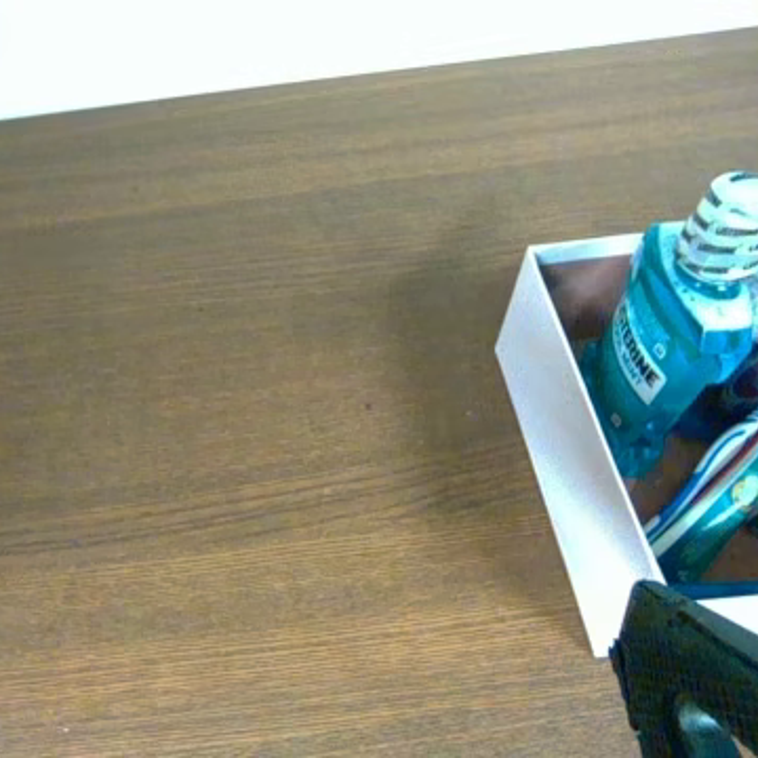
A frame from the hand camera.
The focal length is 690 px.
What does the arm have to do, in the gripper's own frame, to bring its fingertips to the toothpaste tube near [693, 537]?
19.9 cm right, 14.6 cm down, 19.8 cm forward.
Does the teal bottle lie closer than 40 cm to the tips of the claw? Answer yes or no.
Yes.
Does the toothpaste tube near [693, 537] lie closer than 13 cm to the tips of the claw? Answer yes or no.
No.
